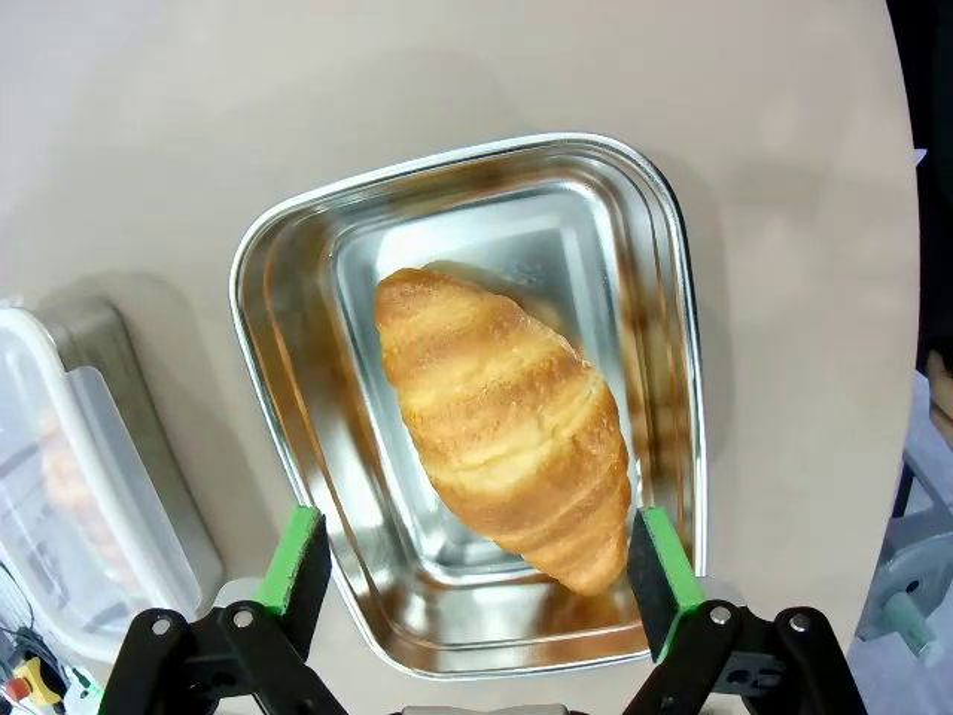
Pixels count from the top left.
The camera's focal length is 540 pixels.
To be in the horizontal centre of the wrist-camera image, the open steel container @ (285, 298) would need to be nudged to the right.
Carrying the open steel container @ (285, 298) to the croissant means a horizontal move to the right in the frame.
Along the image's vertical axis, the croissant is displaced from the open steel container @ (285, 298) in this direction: down.
